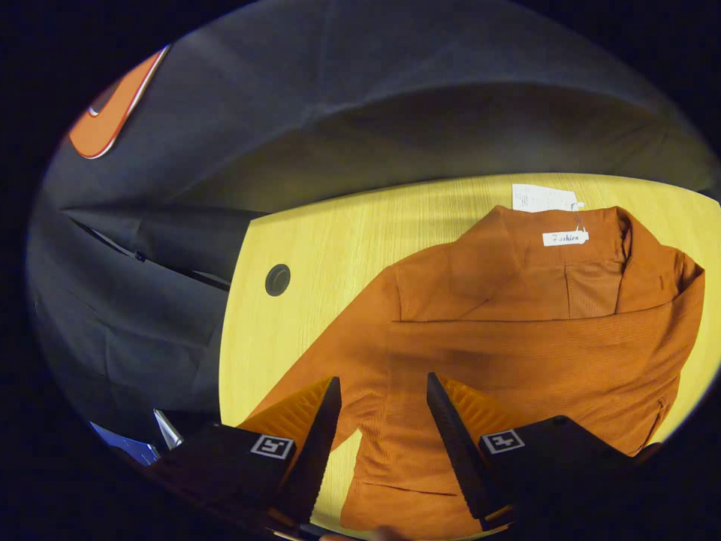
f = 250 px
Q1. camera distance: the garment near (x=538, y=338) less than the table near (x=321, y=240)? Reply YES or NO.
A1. YES

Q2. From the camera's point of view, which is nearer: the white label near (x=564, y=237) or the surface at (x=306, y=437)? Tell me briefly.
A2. It looks like the surface at (x=306, y=437) is nearer.

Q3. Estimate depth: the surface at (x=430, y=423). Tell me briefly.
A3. 18.8 cm, roughly.

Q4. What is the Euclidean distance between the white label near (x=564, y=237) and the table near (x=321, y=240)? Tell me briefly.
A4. roughly 32.9 cm

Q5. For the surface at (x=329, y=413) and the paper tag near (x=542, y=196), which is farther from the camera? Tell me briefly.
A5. The paper tag near (x=542, y=196) is deeper.

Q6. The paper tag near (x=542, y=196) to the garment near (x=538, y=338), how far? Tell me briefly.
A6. They're about 19.4 cm apart.

